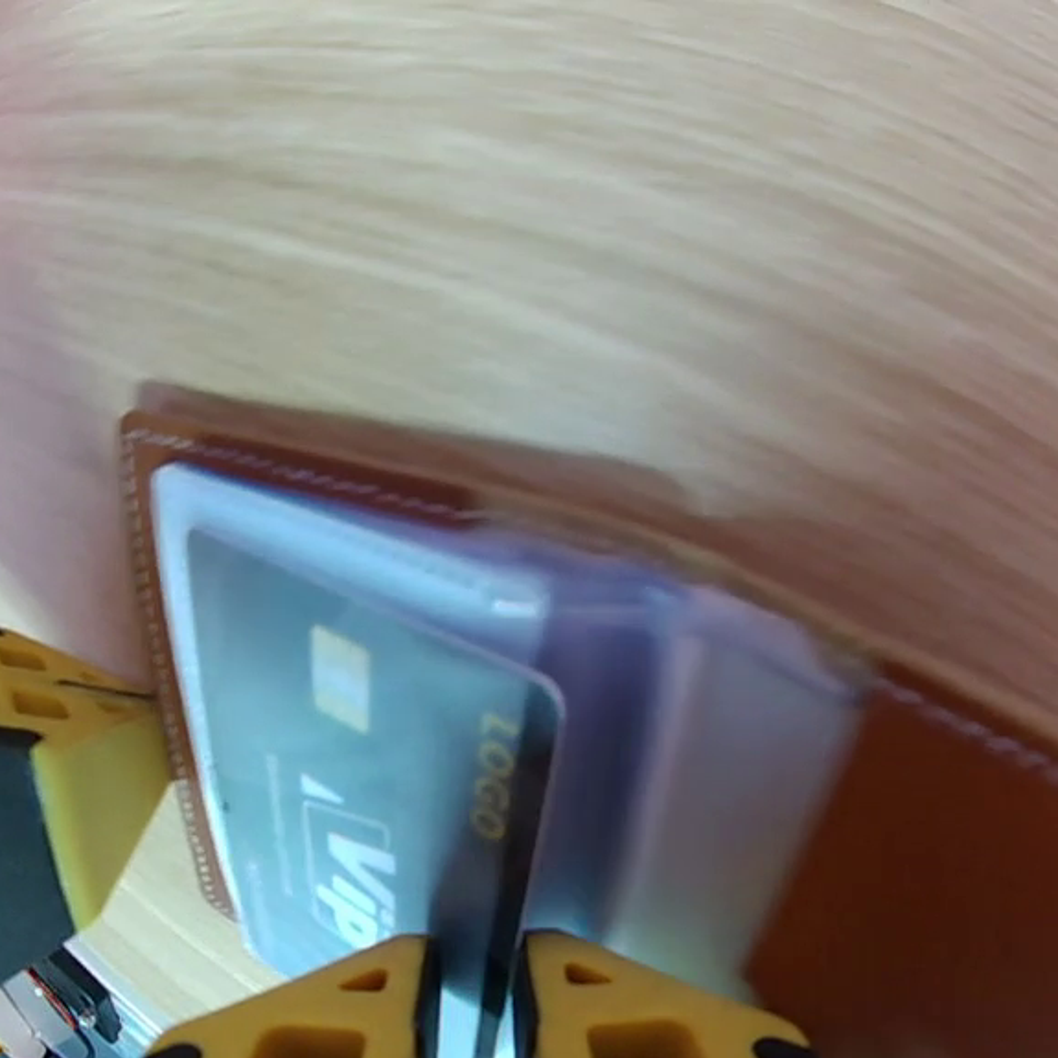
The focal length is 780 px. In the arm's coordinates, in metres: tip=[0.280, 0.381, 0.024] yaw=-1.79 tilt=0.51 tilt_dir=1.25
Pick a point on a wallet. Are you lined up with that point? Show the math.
Wallet: at (992, 865)
Spot straight below the gripper: (483, 963)
Gap right in the picture ≈ 0.057 m
Gap up in the picture ≈ 0.024 m
Picture right, in the arm's axes = (cos(yaw), sin(yaw)) = (cos(-1.79), sin(-1.79)) = (-0.217, -0.976)
Picture up, in the arm's axes = (-sin(yaw), cos(yaw)) = (0.976, -0.217)
Move = gap right × picture right + gap up × picture up = 0.057 × (-0.217, -0.976) + 0.024 × (0.976, -0.217) = (0.011, -0.061) m
New position = tip + move = (0.280, 0.381) + (0.011, -0.061) = (0.291, 0.320) m
Distance to move = √(0.011² + (-0.061)²) = 0.062 m
Lined up (within 0.02 m)? 0.062 ≥ 0.02, so no
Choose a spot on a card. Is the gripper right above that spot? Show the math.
Card: at (348, 775)
Spot straight below the gripper: (483, 963)
Gap right in the picture ≈ -0.019 m
Gap up in the picture ≈ 0.022 m
Picture right, in the arm's axes = (cos(yaw), sin(yaw)) = (cos(-1.79), sin(-1.79)) = (-0.217, -0.976)
Picture up, in the arm's axes = (-sin(yaw), cos(yaw)) = (0.976, -0.217)
Move = gap right × picture right + gap up × picture up = -0.019 × (-0.217, -0.976) + 0.022 × (0.976, -0.217) = (0.026, 0.014) m
New position = tip + move = (0.280, 0.381) + (0.026, 0.014) = (0.306, 0.395) m
Distance to move = √(0.026² + 0.014²) = 0.030 m
Lined up (within 0.02 m)? 0.030 ≥ 0.02, so no
